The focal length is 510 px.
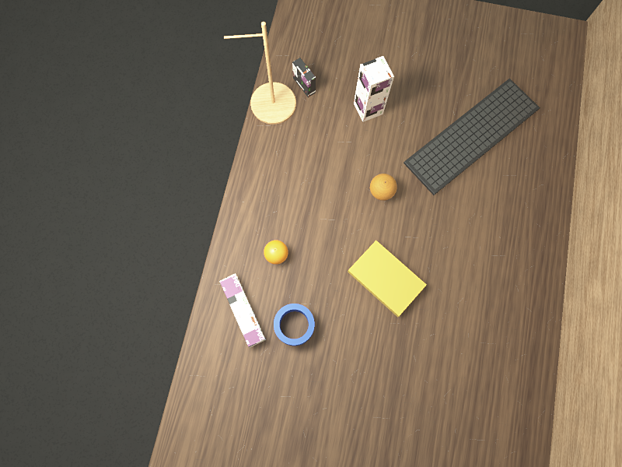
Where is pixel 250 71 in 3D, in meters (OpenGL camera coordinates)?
(-0.282, 0.758, -2.375)

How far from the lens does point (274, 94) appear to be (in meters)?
1.526

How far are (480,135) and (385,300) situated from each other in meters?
0.573

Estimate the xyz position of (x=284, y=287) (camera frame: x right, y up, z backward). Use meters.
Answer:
(-0.073, -0.148, -1.388)

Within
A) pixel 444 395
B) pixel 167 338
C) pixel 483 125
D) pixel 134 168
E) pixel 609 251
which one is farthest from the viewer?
pixel 134 168

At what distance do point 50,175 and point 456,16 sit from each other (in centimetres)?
177.2

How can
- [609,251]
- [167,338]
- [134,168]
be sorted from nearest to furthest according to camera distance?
[609,251] → [167,338] → [134,168]

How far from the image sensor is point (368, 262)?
4.535ft

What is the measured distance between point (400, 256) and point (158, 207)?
3.970 feet

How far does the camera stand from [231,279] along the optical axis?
4.451ft

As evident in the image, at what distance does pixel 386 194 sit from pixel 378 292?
26.9 cm

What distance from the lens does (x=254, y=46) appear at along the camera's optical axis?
2410mm

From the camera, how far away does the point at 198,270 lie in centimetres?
212.6

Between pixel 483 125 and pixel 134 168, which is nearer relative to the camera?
pixel 483 125

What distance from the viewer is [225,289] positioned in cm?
134.9

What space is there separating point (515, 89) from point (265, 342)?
1052 millimetres

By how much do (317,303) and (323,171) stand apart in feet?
1.261

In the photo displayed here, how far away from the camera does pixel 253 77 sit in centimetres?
236.6

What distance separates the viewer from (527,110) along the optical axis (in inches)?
59.64

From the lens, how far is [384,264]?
1.381 meters

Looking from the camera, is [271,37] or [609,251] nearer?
[609,251]

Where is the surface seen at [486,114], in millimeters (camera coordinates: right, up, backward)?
(521, 353, -1511)
